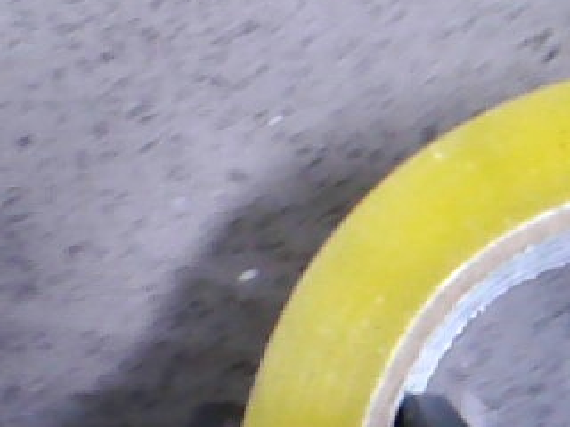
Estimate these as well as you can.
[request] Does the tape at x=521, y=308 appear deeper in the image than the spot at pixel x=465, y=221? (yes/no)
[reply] Yes
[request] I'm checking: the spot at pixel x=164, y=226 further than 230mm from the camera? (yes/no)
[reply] No
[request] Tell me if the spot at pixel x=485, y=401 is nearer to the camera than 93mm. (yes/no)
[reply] No
